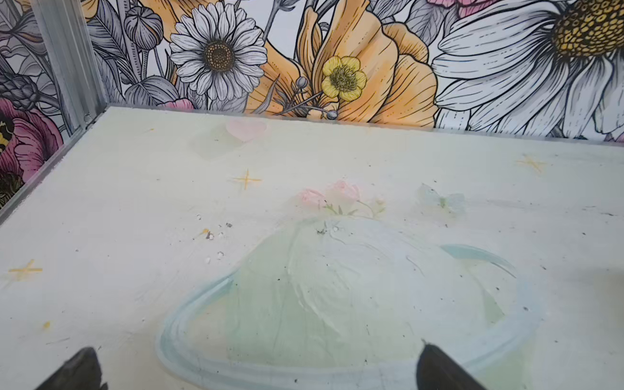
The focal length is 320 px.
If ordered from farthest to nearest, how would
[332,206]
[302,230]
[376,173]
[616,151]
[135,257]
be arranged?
1. [616,151]
2. [376,173]
3. [332,206]
4. [302,230]
5. [135,257]

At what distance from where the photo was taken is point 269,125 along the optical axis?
405 millimetres

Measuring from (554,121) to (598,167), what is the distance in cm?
9.3

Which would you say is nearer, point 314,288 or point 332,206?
point 314,288

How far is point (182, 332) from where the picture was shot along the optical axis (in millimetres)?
207

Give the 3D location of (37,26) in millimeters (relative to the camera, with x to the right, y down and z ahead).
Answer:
(-326, -188, 332)

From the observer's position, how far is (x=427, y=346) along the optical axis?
3.99 inches

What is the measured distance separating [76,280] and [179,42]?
0.301 metres

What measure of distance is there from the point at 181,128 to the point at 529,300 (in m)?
0.366

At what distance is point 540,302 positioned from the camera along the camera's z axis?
0.270 meters

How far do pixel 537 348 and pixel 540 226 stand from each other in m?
0.129

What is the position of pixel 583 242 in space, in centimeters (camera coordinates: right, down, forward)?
(23.4, 3.9, 32.6)

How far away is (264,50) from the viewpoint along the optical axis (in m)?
0.407

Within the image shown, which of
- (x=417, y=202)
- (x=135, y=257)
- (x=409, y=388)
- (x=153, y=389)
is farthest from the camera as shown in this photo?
(x=417, y=202)

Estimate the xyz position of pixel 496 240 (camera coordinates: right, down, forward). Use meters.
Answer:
(0.158, 0.037, 0.314)

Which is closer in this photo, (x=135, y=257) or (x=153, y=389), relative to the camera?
(x=153, y=389)

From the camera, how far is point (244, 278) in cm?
24.5

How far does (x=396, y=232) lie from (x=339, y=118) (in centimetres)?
21.9

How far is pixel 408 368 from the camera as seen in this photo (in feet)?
0.711

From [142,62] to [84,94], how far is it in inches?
3.67

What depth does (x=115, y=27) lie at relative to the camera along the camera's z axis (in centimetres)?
37.7

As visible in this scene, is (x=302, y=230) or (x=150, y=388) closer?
(x=150, y=388)

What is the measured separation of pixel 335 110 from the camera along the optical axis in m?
0.465
